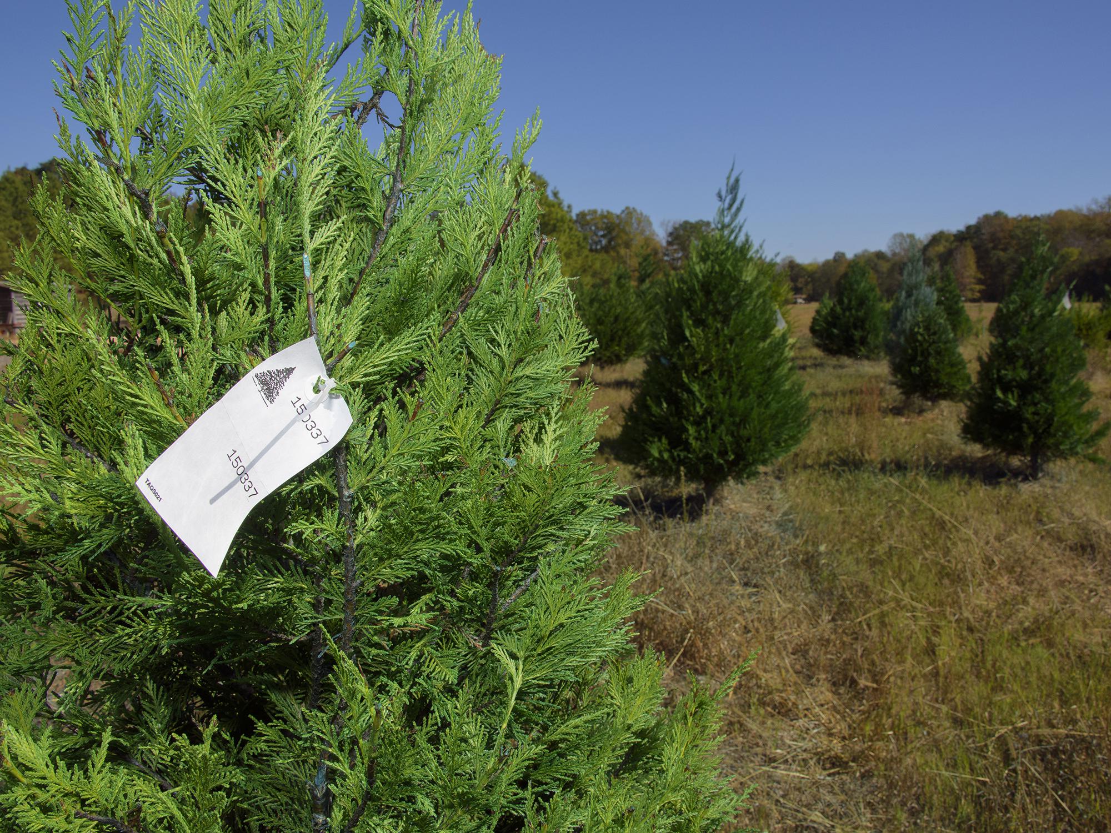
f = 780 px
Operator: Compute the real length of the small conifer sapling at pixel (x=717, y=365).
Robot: 180 centimeters.
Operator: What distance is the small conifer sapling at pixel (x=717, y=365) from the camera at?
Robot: 435 centimeters.
